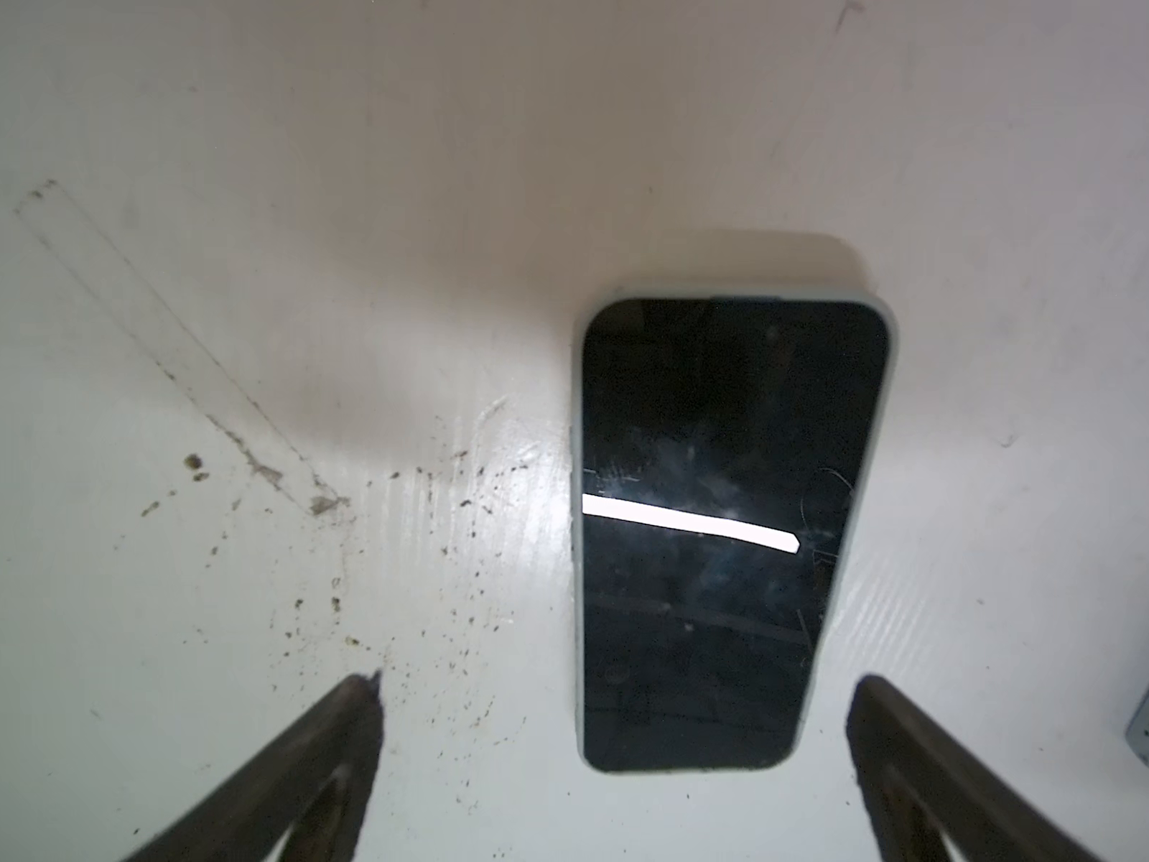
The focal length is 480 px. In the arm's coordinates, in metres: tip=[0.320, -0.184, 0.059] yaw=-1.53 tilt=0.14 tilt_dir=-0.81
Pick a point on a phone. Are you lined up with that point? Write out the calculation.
Phone: at (729, 393)
Going straight down, the gripper lands at: (600, 568)
Offset right in the image ≈ 0.032 m
Offset up in the image ≈ 0.047 m
Image right, in the arm's axes = (cos(yaw), sin(yaw)) = (cos(-1.53), sin(-1.53)) = (0.041, -0.999)
Image up, in the arm's axes = (-sin(yaw), cos(yaw)) = (0.999, 0.041)
Move = offset right × image right + offset up × image up = 0.032 × (0.041, -0.999) + 0.047 × (0.999, 0.041) = (0.048, -0.030) m
Target = tip + move = (0.320, -0.184) + (0.048, -0.030) = (0.368, -0.214) m
Distance to move = √(0.048² + (-0.030)²) = 0.057 m
Lined up (within 0.02 m)? 0.057 ≥ 0.02, so no
